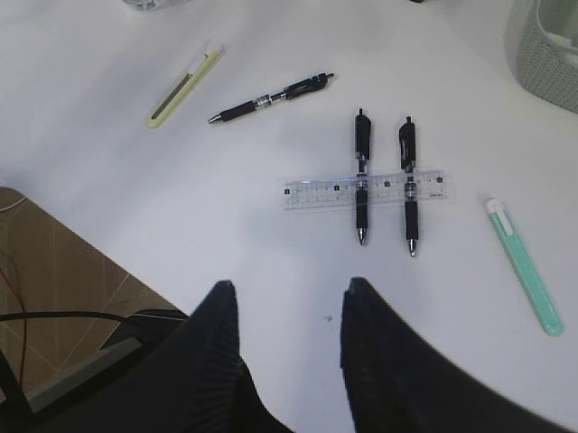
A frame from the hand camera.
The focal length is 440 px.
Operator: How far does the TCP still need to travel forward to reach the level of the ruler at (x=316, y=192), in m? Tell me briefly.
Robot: 0.309 m.
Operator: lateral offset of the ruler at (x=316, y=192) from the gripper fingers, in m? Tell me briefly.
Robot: From here, 0.036 m to the right.
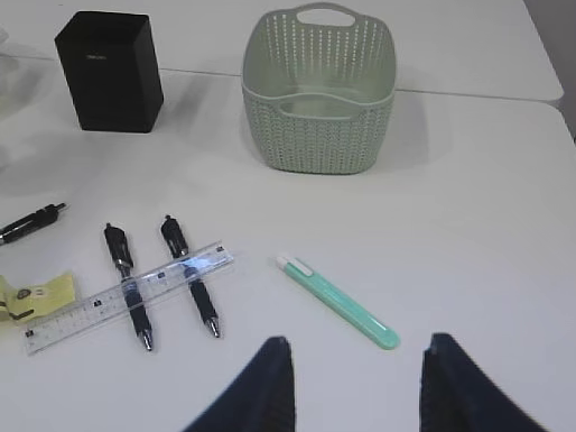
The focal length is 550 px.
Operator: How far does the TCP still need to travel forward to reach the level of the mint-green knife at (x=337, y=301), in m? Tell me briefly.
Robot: 0.283 m.
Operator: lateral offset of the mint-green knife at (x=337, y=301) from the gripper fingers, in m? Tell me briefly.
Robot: From here, 0.009 m to the left.
